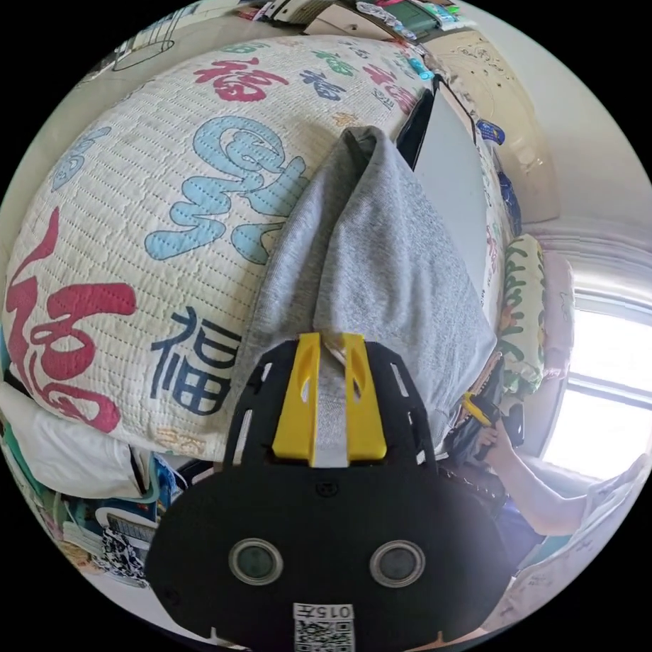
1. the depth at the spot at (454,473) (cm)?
That's 82.0 centimeters.
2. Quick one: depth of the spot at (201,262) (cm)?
It's 16.9 centimeters away.
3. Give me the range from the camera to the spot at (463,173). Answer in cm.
50.7 centimeters or so.
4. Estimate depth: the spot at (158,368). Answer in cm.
Somewhere near 15.1 centimeters.
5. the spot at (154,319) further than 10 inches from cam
Nope
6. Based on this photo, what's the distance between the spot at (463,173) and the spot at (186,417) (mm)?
Around 1004 millimeters.
